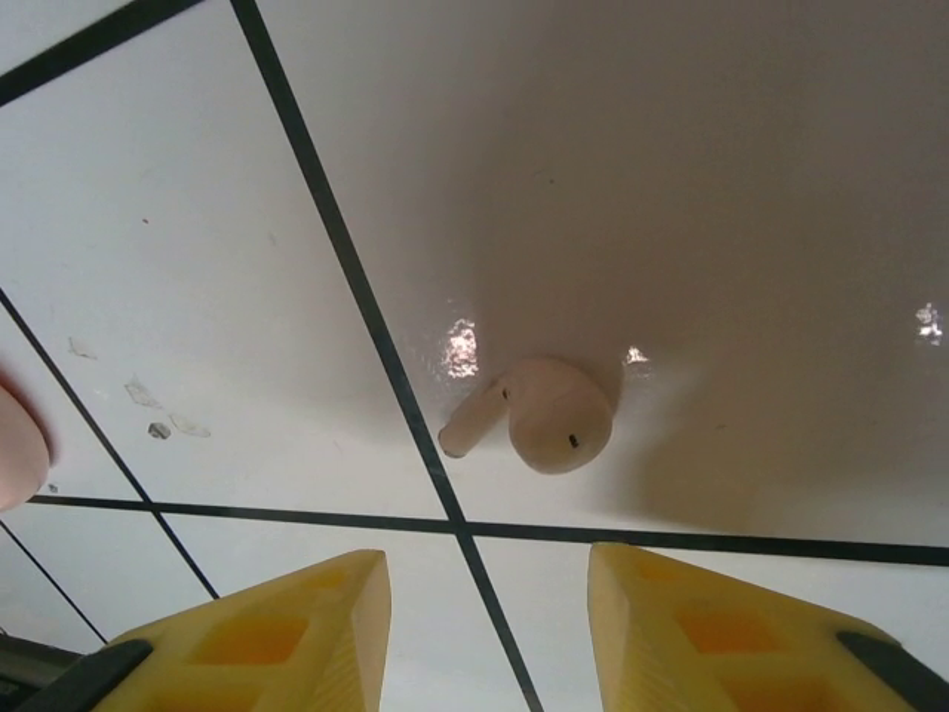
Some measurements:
Prompt: Up-down offset from the TCP line to the small pale pink earbud @ (544, 413), per the wrist camera? Roughly is fine.
Response: 1 inch up

Prompt: From the camera, how far is the small pale pink earbud @ (544, 413)? Roughly is fine.
Response: 3 inches

